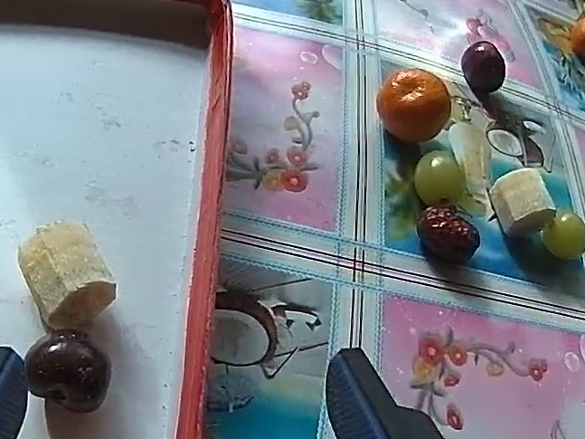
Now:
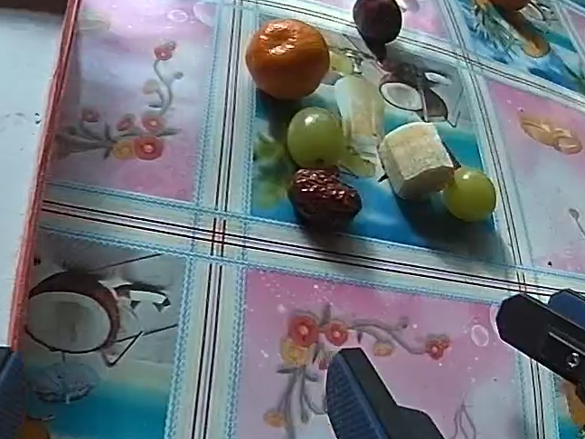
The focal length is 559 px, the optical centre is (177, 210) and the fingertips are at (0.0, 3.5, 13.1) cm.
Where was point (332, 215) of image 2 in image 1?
[456, 249]
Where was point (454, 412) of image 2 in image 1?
[550, 428]
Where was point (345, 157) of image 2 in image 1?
[463, 198]
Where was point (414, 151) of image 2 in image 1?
[523, 195]
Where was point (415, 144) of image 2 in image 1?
[524, 188]
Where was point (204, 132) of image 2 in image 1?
[342, 169]
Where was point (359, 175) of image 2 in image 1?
[472, 214]
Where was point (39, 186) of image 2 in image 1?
[215, 214]
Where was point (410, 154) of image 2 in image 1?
[519, 197]
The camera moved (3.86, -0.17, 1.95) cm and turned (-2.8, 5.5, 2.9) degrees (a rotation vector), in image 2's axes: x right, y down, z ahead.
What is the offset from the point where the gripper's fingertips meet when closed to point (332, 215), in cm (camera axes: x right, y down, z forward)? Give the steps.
Same point in image 1: (456, 249)
Lens distortion: too large to triangulate
Estimated depth: about 20.6 cm
Right of the camera: about 5.9 cm
Down from the camera: about 0.2 cm
From the fingertips = (right, down, depth) - fingertips = (5.9, 0.2, 20.6) - (0.0, 3.5, 13.1) = (5.9, -3.3, 7.5) cm
Between the fingers? no
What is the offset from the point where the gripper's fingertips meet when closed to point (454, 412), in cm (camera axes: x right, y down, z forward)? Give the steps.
Same point in image 1: (550, 428)
Lens distortion: too large to triangulate
Estimated depth: about 18.3 cm
Right of the camera: about 10.5 cm
Down from the camera: about 7.6 cm
From the fingertips = (right, down, depth) - fingertips = (10.5, 7.6, 18.3) - (0.0, 3.5, 13.1) = (10.5, 4.1, 5.2) cm
Between the fingers? no
